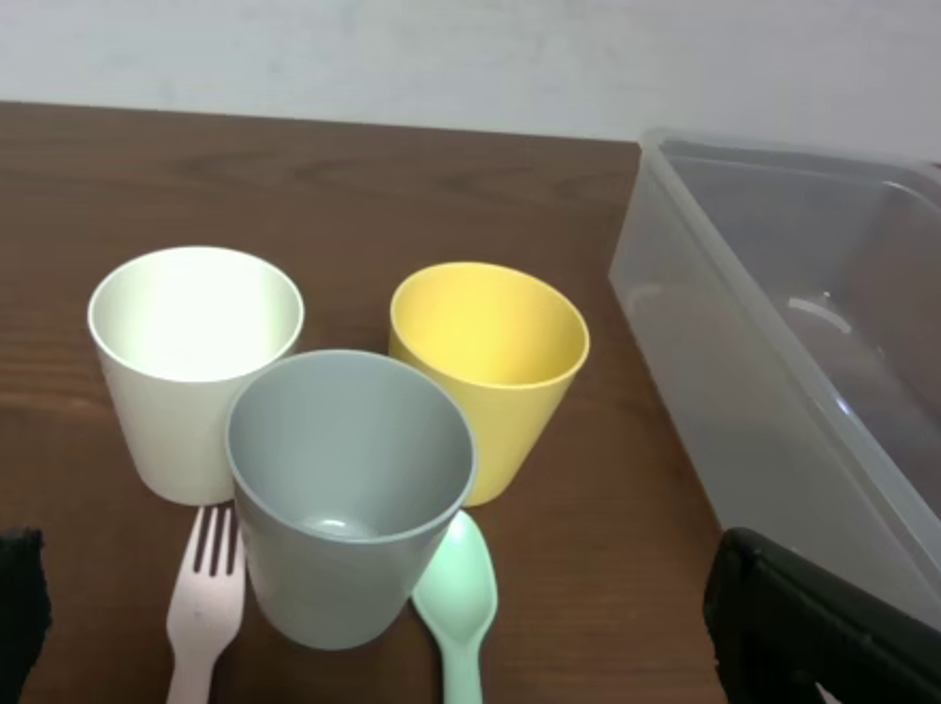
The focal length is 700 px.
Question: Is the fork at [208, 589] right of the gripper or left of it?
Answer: Left

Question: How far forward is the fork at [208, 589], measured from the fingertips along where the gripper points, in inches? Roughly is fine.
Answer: 4 inches

